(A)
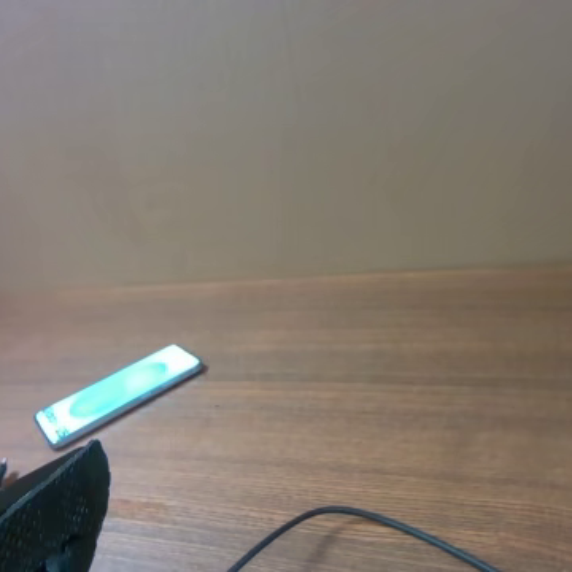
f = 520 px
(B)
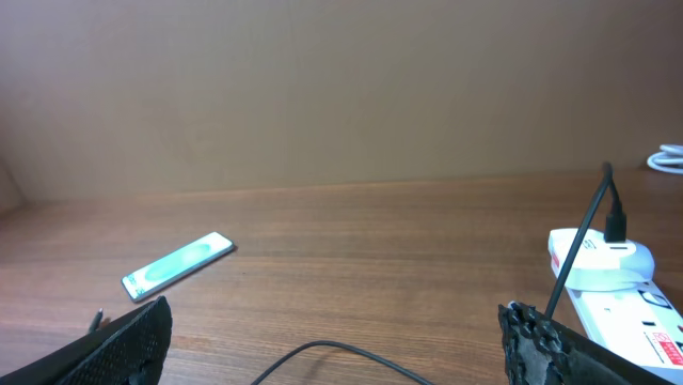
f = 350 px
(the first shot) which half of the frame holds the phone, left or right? left
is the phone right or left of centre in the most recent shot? left
